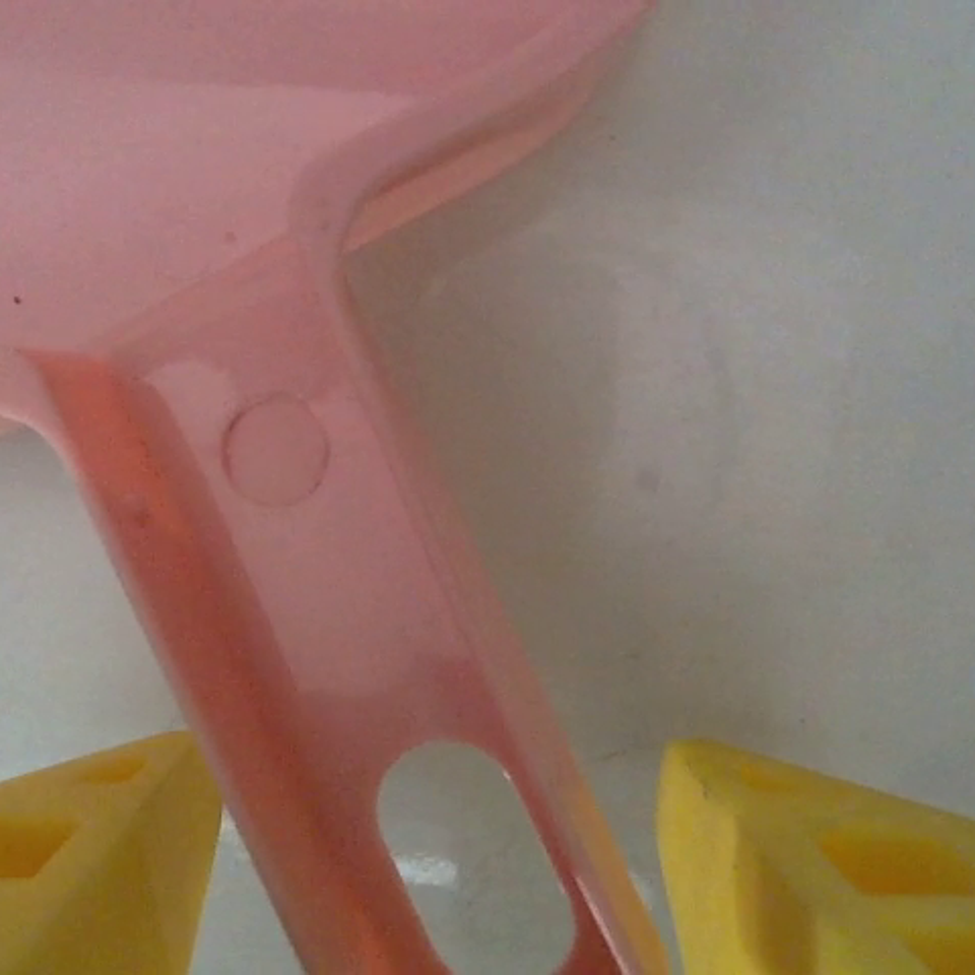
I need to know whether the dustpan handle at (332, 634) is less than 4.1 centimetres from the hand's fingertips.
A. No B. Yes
B
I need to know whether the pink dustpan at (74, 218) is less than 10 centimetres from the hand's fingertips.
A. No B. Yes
B
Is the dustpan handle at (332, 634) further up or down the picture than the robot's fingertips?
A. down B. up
B
